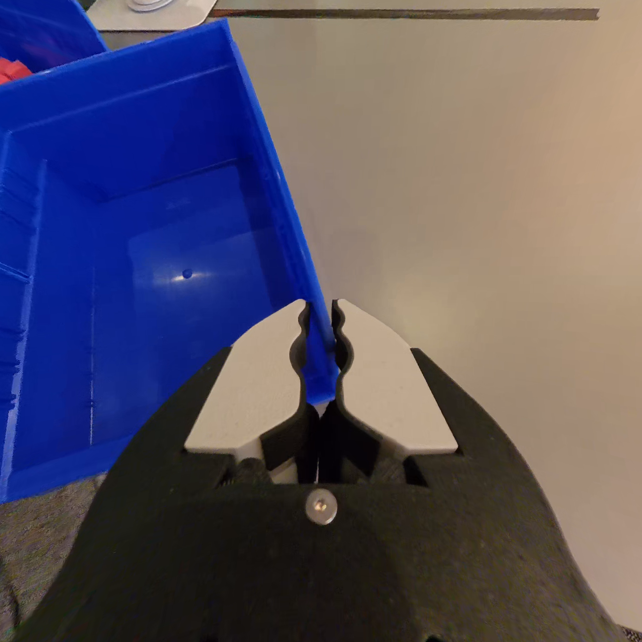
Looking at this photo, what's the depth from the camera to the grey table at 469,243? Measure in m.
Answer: That's 0.237 metres.
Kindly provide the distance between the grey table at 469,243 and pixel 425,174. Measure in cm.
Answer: roughly 8.7 centimetres
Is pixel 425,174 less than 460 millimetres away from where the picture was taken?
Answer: Yep
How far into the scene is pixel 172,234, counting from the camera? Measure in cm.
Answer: 26.8 centimetres.
